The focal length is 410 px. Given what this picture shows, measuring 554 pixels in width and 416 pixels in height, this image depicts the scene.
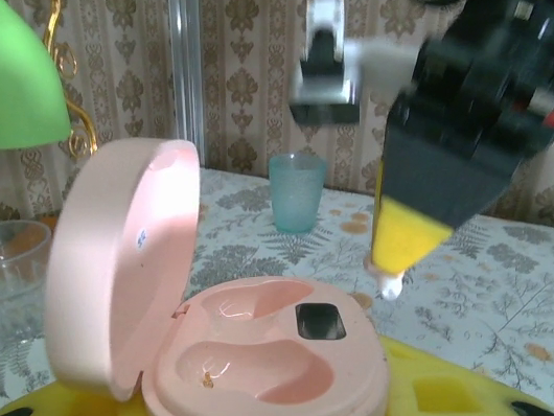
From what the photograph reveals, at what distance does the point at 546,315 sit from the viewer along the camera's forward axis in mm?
422

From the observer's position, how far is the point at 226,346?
0.206 feet

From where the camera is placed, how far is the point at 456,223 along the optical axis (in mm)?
181

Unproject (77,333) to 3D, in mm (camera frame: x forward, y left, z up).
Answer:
(46, 23, -15)

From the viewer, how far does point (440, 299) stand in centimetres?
44.0

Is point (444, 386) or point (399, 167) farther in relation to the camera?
point (399, 167)

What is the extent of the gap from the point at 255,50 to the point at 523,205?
53.5 centimetres

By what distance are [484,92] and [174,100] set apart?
0.735 meters

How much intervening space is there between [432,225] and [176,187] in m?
0.134

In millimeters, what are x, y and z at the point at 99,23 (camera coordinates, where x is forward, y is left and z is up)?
(619, 275, 286)

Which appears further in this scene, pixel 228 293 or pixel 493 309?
pixel 493 309

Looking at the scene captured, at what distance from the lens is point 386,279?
205 millimetres

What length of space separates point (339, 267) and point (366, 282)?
42 mm

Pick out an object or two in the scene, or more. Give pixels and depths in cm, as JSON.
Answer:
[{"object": "charging case", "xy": [270, 377], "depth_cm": 6.0}]

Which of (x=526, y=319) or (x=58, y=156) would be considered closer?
(x=526, y=319)

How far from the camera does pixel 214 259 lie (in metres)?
0.500

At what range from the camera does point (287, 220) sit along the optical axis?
561 mm

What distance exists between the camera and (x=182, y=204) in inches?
3.50
